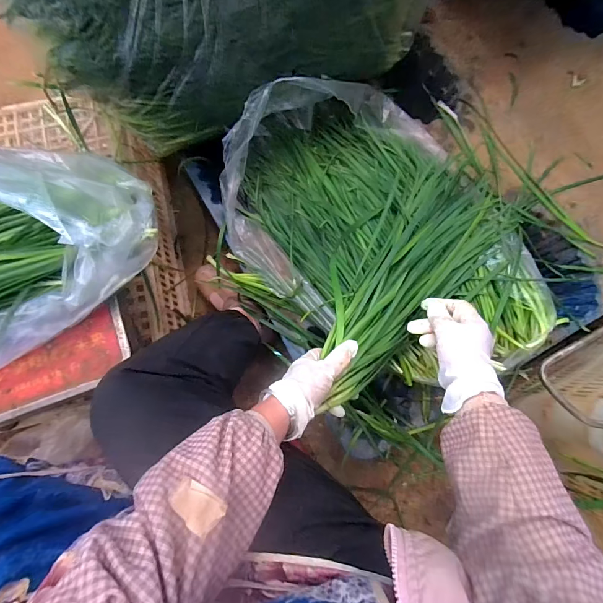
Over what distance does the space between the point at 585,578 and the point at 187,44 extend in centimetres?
66.8

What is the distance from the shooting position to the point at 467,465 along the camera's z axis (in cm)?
32.8

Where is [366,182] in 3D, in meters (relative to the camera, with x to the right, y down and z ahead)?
(0.113, -0.207, 0.601)

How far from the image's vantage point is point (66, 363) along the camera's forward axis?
47.8 cm

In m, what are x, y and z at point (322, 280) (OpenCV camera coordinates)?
(0.036, -0.035, 0.582)

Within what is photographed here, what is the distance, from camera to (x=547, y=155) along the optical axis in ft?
2.25

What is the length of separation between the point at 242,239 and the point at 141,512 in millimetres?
457

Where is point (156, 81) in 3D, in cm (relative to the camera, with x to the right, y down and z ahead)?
(-20.3, -30.8, 48.4)

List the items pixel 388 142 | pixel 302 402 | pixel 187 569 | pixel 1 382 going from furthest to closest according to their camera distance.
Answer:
pixel 388 142 > pixel 1 382 > pixel 302 402 > pixel 187 569

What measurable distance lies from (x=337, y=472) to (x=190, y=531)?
53.4 cm

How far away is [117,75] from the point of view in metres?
0.46

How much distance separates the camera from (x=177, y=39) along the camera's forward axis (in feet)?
1.45

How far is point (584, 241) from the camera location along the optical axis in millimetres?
655

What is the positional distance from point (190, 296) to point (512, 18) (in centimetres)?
90.9

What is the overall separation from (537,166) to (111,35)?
0.74 m

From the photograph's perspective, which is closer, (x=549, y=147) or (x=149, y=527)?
(x=149, y=527)

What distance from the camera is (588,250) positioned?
658mm

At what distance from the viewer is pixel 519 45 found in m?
0.72

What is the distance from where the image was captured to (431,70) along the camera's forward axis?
2.308 ft

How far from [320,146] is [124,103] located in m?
0.33

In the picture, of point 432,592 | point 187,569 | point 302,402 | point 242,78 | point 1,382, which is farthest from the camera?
point 242,78

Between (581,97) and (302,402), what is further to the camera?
(581,97)

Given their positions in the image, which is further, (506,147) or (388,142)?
(506,147)
